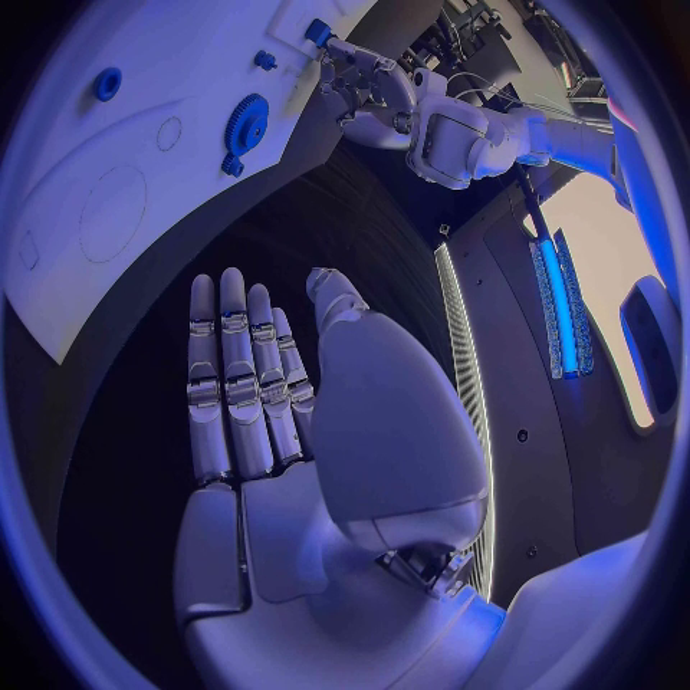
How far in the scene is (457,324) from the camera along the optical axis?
1.739 metres

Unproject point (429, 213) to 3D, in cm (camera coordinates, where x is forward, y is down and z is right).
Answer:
(230.8, -146.7, 124.6)

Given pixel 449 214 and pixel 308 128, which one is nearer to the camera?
pixel 308 128

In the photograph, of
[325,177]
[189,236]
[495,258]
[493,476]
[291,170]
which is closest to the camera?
[189,236]

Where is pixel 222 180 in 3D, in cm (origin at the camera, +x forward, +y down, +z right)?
(18.2, -16.3, -14.6)

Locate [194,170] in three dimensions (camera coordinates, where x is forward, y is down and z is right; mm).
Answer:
(128, -137, -142)

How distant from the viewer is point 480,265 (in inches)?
69.10

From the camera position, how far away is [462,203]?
209.6 centimetres

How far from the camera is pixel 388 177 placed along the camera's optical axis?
214.8 cm

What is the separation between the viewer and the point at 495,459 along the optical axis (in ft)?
3.169

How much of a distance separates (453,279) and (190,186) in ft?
8.211

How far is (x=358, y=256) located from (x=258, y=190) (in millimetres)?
838

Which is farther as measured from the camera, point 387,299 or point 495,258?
point 495,258

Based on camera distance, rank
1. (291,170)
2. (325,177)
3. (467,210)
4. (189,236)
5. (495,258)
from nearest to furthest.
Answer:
(189,236) < (291,170) < (325,177) < (495,258) < (467,210)

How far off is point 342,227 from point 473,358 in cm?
136.6

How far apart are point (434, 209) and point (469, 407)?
2.170 m

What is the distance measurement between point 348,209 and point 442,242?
1.976 meters

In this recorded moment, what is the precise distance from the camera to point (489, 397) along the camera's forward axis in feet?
3.902

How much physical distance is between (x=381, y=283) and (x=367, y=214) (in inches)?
23.99

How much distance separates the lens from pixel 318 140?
0.395 m

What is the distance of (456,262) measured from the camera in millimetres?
2140

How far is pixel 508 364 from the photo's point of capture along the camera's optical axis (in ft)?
3.777

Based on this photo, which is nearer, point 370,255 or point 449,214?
point 370,255
